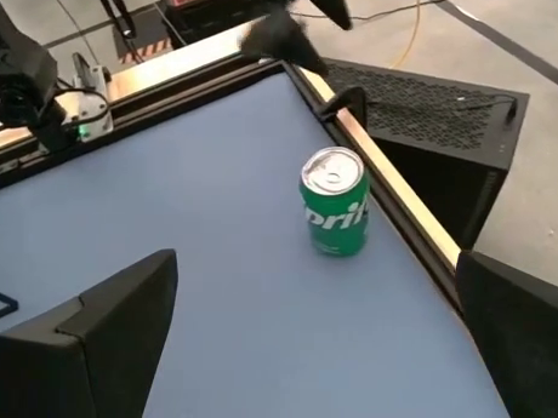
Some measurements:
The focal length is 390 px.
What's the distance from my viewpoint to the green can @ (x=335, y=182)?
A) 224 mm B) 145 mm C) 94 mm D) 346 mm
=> D
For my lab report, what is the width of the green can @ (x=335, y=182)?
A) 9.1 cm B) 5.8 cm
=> B
